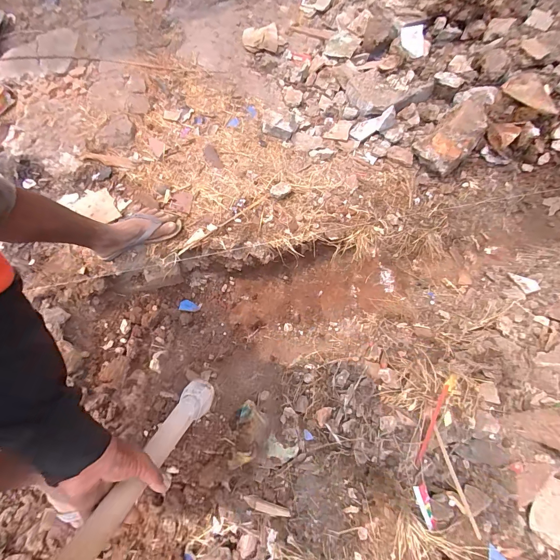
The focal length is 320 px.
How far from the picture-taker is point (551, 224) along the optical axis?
3.850 feet

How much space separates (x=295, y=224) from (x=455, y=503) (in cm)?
82.6

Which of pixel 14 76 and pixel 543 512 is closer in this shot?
pixel 543 512

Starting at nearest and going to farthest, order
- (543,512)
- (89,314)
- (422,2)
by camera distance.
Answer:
(543,512), (89,314), (422,2)

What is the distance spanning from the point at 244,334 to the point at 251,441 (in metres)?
0.49

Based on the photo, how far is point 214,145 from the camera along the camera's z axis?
1.23 meters

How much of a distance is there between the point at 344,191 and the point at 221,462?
91.7 cm

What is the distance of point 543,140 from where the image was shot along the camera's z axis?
1.19 meters

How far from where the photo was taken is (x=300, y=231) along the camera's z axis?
1.08 metres

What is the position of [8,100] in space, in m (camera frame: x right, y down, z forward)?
(-1.185, -0.782, 1.407)

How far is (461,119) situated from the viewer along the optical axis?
3.681ft

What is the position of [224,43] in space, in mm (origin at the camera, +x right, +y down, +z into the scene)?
(-261, -1113, 1522)

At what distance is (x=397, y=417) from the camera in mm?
706

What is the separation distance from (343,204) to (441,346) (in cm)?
56.4

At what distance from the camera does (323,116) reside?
1.30 metres

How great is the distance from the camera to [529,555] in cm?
59.3

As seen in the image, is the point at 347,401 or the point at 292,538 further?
the point at 347,401

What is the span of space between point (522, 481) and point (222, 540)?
63.7cm

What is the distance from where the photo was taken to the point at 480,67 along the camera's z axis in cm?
118.3

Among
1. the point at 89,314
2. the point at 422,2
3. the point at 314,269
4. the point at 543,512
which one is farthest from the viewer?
the point at 422,2

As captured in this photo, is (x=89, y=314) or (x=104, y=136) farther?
(x=104, y=136)

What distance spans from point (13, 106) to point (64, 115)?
1.036 ft

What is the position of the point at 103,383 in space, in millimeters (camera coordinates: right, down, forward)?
(-527, 309, 964)
